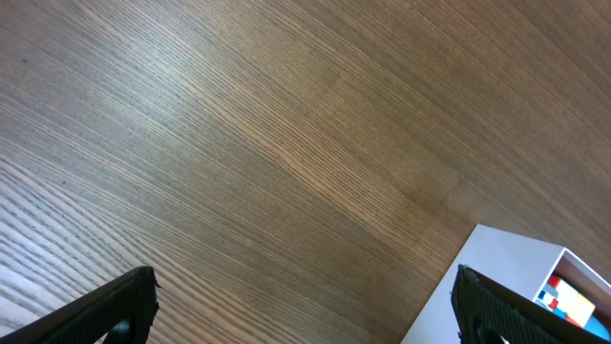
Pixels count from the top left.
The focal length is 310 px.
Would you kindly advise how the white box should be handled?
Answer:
Please grip it gently by its sides and keep it level so that nothing falls out of its open side.
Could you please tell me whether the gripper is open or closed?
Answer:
The gripper is open, with its two dark fingers spread wide apart.
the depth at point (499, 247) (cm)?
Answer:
28.2
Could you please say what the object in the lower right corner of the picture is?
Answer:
It is a white box with an open side and some colourful items inside.
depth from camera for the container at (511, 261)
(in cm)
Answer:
26.4
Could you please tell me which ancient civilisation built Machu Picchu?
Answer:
The Inca
